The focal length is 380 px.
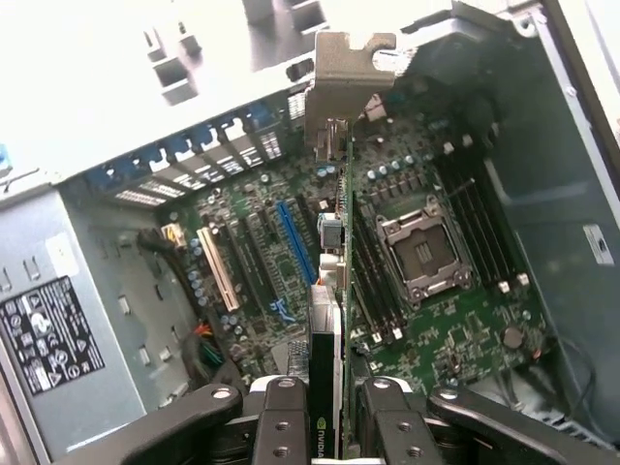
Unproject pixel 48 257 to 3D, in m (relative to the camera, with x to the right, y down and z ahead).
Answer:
(-0.167, 0.013, 0.242)

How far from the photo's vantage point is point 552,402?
0.40 meters

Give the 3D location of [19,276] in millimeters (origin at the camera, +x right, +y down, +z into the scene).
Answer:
(-185, 25, 241)

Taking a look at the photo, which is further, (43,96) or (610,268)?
(43,96)

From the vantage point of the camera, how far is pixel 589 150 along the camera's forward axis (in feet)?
0.79

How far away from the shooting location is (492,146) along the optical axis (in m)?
0.36

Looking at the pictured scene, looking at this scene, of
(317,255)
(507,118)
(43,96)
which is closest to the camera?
(507,118)

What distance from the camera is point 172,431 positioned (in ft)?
0.27

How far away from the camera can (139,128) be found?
0.777ft

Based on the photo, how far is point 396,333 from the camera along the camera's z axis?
36.7 centimetres

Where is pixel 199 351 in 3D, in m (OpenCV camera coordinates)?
(-0.094, 0.098, 0.325)

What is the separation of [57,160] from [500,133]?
351 mm

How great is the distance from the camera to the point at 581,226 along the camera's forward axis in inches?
11.24

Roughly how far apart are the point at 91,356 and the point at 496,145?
0.37 meters

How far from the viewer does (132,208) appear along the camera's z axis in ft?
1.12

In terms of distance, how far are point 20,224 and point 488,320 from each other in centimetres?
40.5

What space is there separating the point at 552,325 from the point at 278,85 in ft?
1.15

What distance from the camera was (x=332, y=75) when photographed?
111 mm

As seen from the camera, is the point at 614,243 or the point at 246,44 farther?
the point at 246,44

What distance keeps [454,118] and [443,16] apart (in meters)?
0.14

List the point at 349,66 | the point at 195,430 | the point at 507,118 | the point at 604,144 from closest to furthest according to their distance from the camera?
1. the point at 195,430
2. the point at 349,66
3. the point at 604,144
4. the point at 507,118

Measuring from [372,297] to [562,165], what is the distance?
7.77 inches
